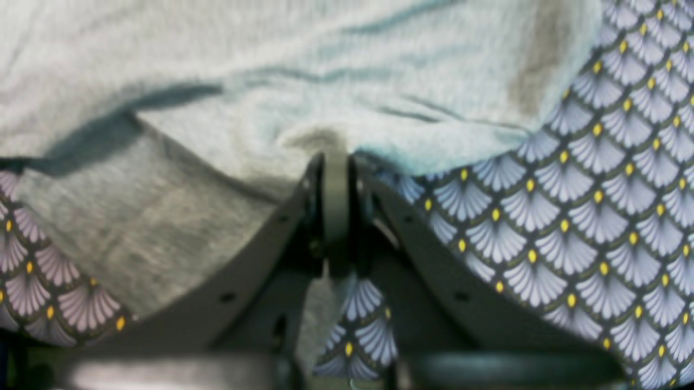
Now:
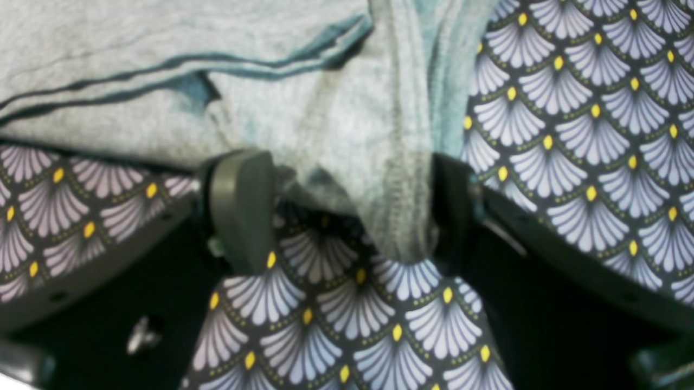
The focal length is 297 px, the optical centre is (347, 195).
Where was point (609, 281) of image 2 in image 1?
on the gripper
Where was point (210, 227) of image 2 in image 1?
on the gripper
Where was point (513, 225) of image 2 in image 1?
on the gripper
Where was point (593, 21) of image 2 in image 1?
out of view
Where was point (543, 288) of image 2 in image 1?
on the gripper
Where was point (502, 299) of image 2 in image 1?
on the gripper
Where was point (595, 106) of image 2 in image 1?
out of view
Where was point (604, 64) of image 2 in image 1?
out of view
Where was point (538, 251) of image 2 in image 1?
on the gripper
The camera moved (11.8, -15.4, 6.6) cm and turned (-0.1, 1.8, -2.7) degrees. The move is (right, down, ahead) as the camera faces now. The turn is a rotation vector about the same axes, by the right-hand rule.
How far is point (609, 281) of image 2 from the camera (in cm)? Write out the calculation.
In image 1: it moves with the camera, so can't triangulate
Estimated depth ~ 5.3 cm
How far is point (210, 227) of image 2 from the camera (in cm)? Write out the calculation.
In image 1: it moves with the camera, so can't triangulate
Estimated depth ~ 7.6 cm
